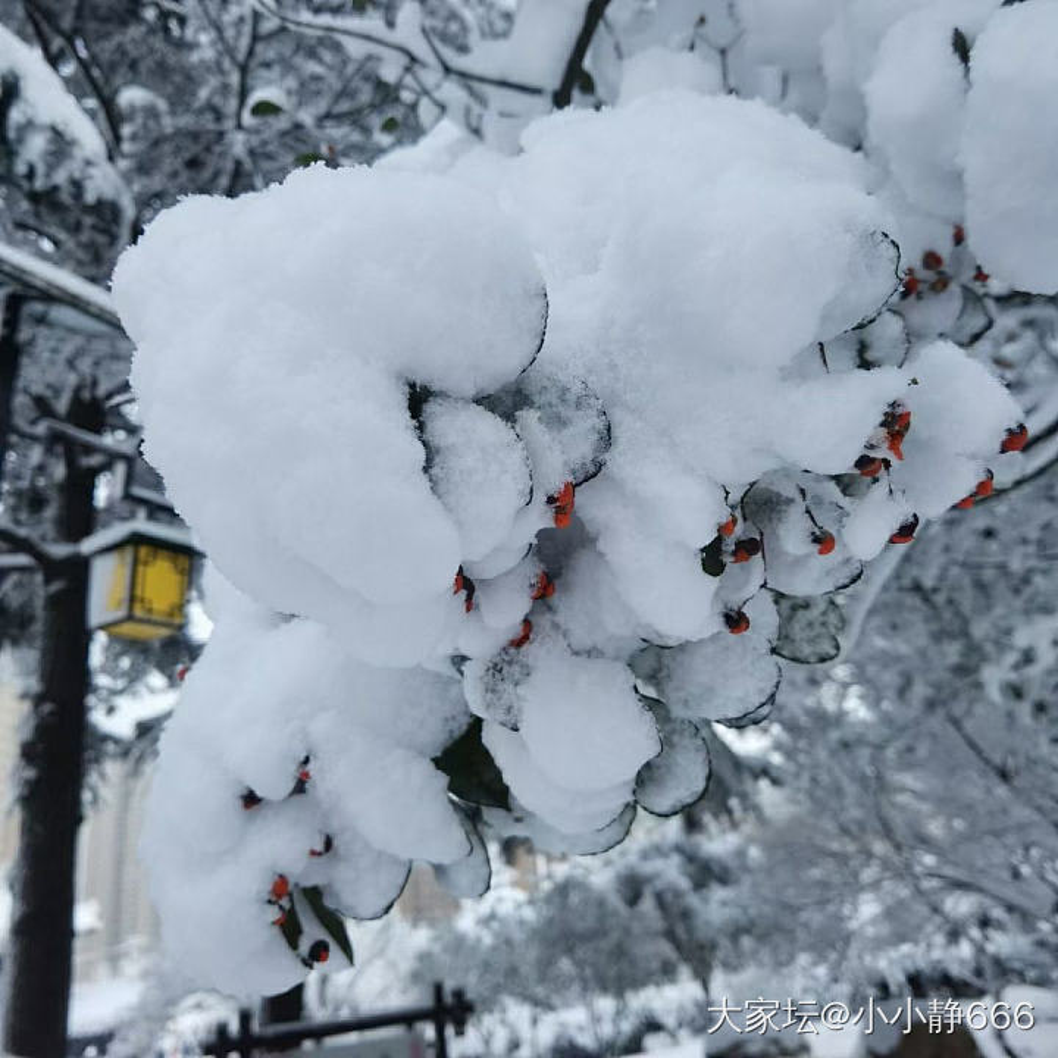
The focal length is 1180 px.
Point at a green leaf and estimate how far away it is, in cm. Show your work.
Position in the image: (473, 770)
Opposite edges: (457, 738), (494, 807)
Apparent size = √((494 − 457)² + (807 − 738)²) = 78 px
Physical size ≈ 3.1 cm
Distance = focal length × physical size / apparent size = 1180 × 3.1 / 78 = 46.9 cm
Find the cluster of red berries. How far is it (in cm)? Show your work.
Position in the image: (936, 271)
Opposite edges: (901, 291), (964, 241)
Apparent size = √((964 − 901)² + (291 − 241)²) = 80 px
Physical size ≈ 3.6 cm
Distance = focal length × physical size / apparent size = 1180 × 3.6 / 80 = 53.1 cm
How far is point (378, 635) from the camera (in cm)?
35.9
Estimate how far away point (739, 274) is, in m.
0.388
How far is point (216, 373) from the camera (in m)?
0.345
